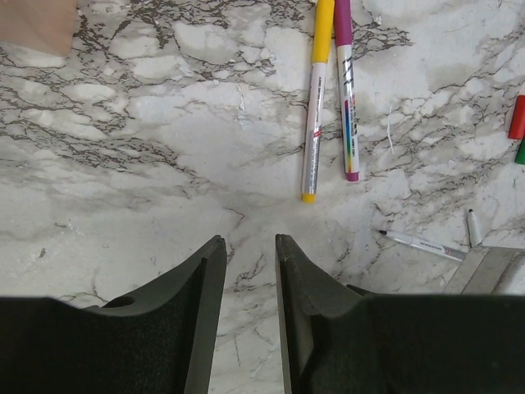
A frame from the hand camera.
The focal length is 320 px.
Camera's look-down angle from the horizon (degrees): 66
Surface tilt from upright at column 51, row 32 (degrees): 80
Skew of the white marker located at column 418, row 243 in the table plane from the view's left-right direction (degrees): 20
